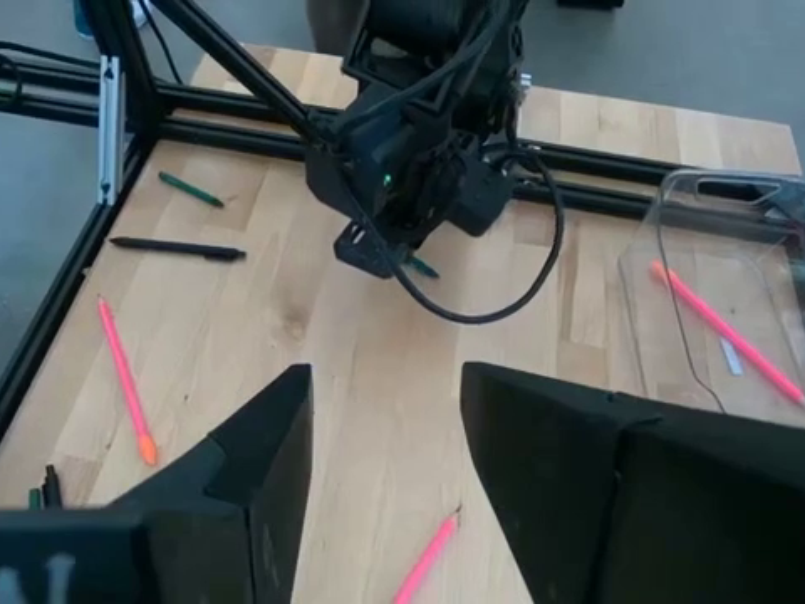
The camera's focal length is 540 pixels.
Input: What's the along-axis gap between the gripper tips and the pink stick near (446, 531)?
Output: 245 millimeters
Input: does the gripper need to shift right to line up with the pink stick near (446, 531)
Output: Yes
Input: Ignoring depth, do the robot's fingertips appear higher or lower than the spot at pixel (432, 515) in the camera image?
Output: Higher
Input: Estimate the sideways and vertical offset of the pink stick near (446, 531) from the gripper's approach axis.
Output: Right by 72 millimeters, down by 275 millimeters
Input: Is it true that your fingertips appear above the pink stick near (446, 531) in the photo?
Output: Yes
